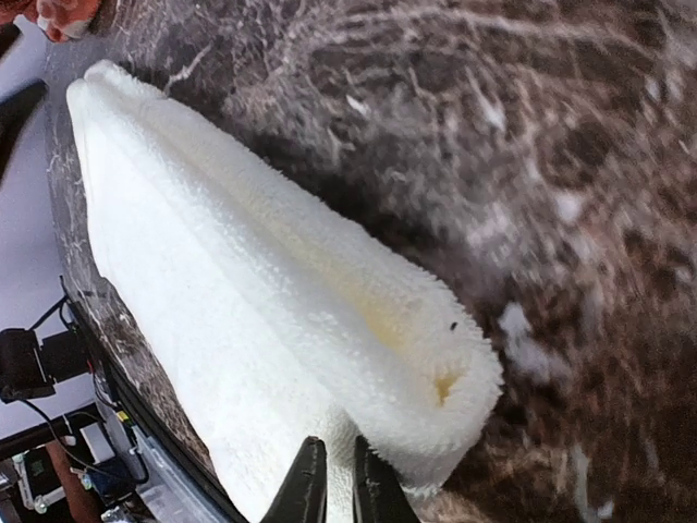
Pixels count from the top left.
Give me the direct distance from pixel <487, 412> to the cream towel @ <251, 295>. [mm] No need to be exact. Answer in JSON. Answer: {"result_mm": 64}
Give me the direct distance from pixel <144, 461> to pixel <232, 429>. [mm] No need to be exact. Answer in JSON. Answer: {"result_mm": 364}
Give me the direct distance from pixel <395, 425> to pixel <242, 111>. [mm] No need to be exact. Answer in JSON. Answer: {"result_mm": 96}
